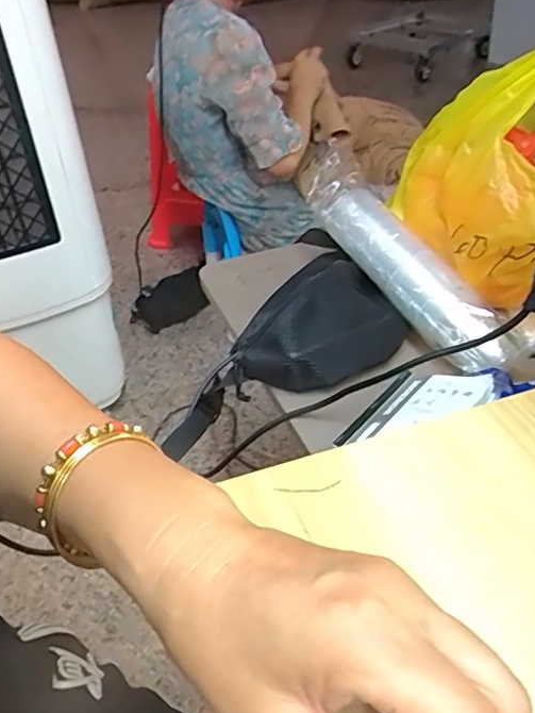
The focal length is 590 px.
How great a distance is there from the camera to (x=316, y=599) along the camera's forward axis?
0.564ft

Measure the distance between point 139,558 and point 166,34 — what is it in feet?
3.845

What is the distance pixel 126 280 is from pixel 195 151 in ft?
2.020

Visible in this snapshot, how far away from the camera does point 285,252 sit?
85.0 cm

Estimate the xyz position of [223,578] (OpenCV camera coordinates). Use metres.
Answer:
(-0.014, 0.072, 0.192)

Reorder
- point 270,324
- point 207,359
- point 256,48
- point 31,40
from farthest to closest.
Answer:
point 207,359 → point 256,48 → point 31,40 → point 270,324

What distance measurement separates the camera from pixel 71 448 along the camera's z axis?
0.250 m

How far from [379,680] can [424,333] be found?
0.507m

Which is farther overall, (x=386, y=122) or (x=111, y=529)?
(x=386, y=122)

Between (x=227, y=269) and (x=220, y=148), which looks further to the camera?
(x=220, y=148)

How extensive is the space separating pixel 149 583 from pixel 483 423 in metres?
0.218

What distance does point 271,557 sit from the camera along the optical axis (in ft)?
0.642

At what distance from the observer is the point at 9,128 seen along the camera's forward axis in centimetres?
87.2

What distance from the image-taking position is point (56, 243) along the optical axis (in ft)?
3.307

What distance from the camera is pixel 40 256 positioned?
1.023 metres

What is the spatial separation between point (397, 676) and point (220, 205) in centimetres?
121.9

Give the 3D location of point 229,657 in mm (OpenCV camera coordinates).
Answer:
(-12, 91, 177)

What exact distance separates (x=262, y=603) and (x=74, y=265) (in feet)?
3.077

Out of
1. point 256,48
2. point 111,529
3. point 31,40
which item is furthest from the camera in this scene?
point 256,48

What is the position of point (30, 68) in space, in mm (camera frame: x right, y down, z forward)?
(-339, -411, 852)

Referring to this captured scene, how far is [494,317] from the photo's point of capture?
58.9 centimetres

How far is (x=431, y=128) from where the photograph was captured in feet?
2.482

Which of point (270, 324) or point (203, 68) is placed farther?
point (203, 68)
